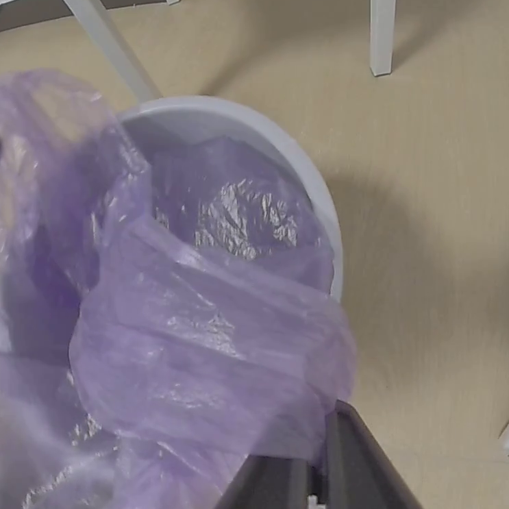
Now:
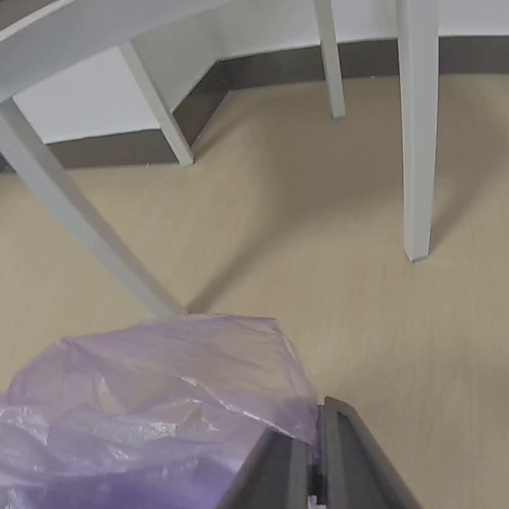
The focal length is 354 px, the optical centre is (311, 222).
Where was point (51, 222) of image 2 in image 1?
[40, 67]
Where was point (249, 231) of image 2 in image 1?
[233, 52]
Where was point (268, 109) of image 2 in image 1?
out of view
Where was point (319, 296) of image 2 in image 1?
[294, 100]
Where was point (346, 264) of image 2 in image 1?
[318, 76]
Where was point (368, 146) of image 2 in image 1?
out of view
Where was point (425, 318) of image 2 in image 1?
[383, 118]
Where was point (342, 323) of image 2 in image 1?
[313, 120]
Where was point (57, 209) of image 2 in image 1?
[75, 5]
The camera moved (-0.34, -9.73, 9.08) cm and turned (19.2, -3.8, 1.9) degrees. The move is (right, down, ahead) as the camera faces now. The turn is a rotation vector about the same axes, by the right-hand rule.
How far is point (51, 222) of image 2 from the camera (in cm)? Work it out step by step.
Same point in image 1: (40, 67)
Lens distortion: too large to triangulate
Depth ≈ 69.9 cm
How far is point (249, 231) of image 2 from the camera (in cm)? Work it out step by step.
Same point in image 1: (233, 52)
Lens distortion: too large to triangulate
Depth ≈ 55.0 cm
